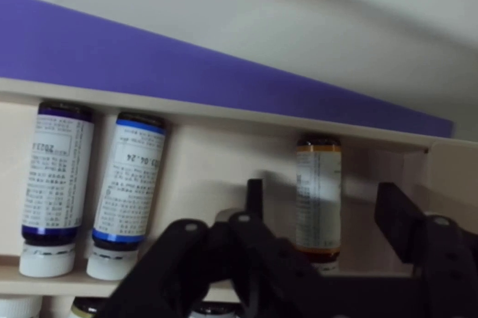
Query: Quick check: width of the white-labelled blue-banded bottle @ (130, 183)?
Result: About 24 millimetres, judging by the image.
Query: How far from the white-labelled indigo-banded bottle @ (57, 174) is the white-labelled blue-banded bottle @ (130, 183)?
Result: My estimate is 31 millimetres.
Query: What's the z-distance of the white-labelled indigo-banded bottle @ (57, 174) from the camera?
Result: Roughly 153 millimetres.
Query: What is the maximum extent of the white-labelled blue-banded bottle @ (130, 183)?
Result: It measures roughly 81 millimetres.
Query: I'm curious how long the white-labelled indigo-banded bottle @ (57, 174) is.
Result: Roughly 80 millimetres at its longest.
